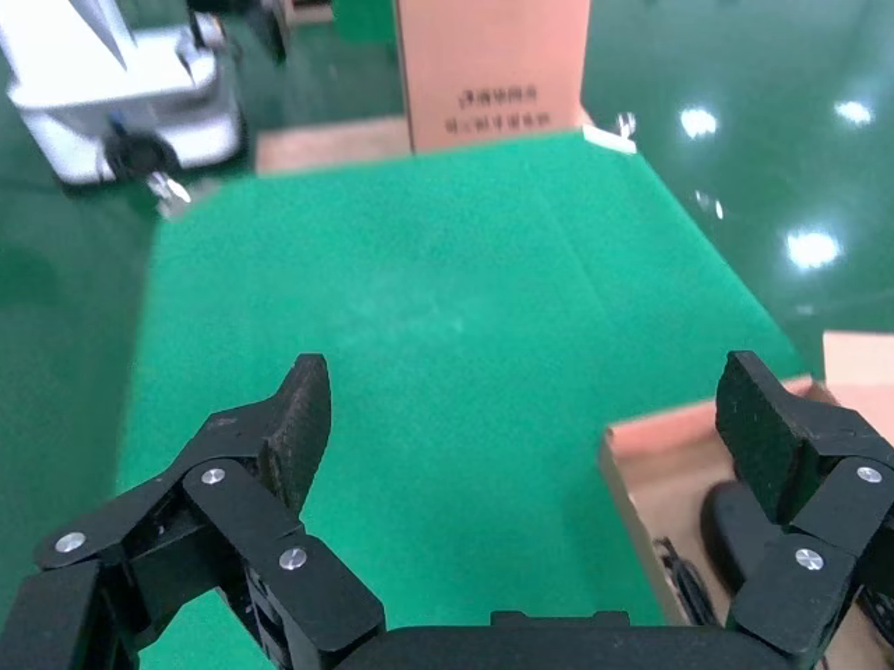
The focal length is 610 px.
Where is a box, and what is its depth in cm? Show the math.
Location: (491, 52)
Endpoints: (404, 76), (581, 76)
Size in the image = 581 − 404 = 177 px
Physical size ≈ 39.9 cm
Distance = focal length × physical size / size in the image = 610 × 39.9 / 177 = 137.5 cm
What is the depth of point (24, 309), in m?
1.652
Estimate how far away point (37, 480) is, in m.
1.294
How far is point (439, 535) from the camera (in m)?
0.443
